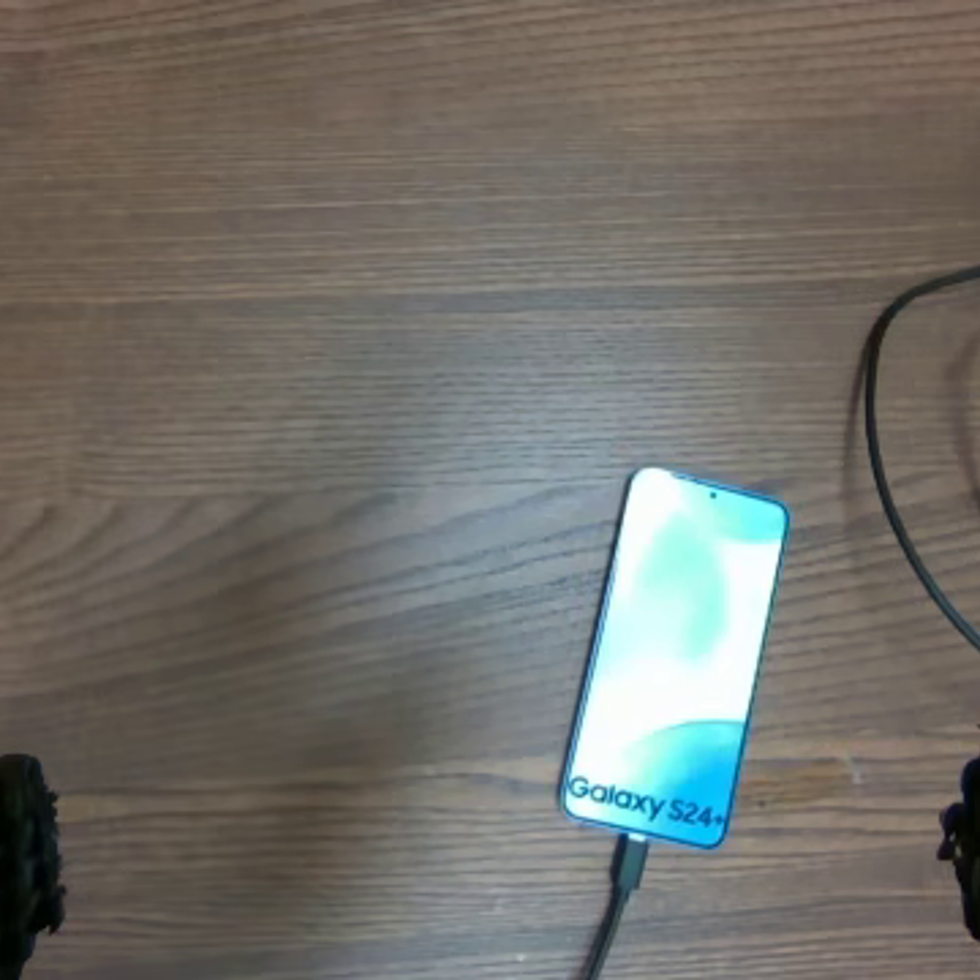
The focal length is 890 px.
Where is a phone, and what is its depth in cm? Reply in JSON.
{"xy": [662, 711], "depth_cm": 38.9}
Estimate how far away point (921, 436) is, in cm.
42.3
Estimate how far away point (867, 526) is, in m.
0.42
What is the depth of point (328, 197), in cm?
40.9
